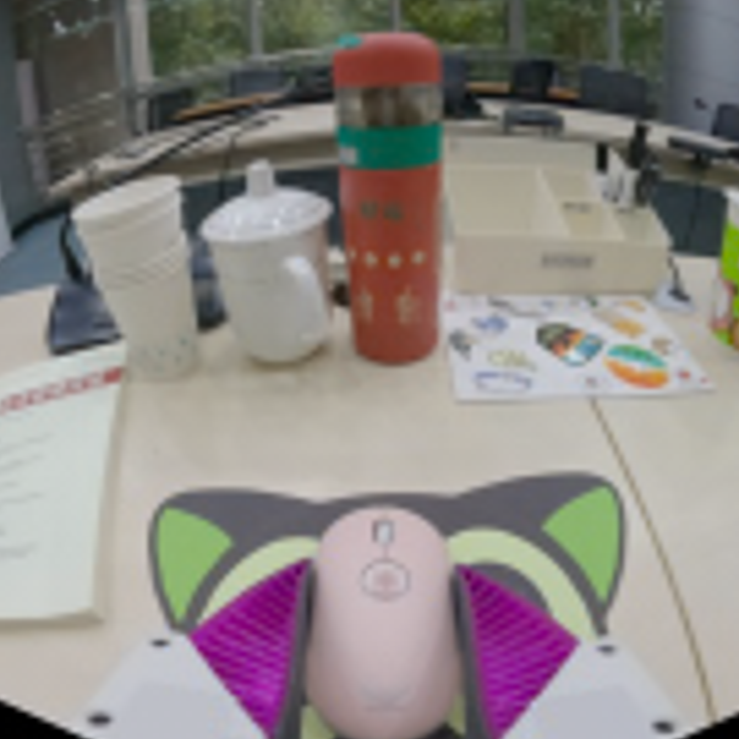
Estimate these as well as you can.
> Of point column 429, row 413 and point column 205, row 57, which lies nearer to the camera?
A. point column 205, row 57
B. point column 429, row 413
B. point column 429, row 413
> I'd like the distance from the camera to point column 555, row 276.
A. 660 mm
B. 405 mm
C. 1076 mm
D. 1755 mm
B. 405 mm
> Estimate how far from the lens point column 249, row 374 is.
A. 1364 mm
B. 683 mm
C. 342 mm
C. 342 mm
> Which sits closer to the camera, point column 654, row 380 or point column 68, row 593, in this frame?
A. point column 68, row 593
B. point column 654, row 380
A. point column 68, row 593
